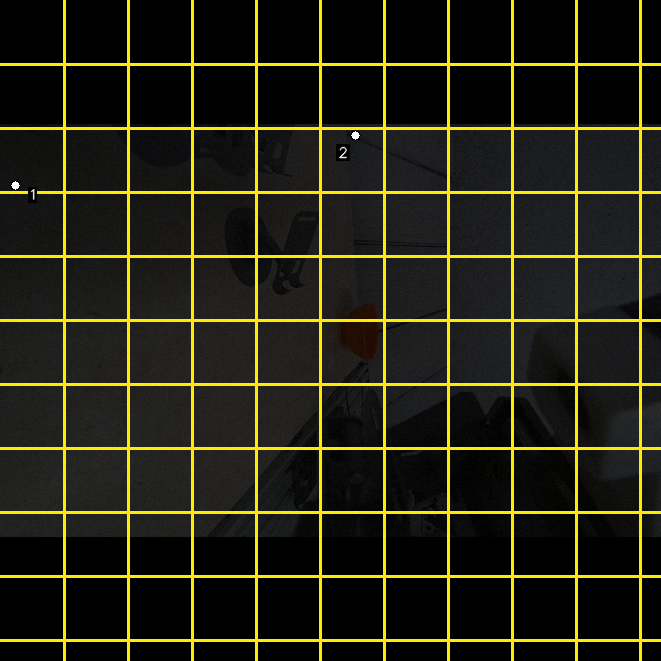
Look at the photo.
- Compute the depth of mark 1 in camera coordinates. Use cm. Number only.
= 16.0
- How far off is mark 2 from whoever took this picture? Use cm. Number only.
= 67.2
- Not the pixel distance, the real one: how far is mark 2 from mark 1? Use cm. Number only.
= 64.6
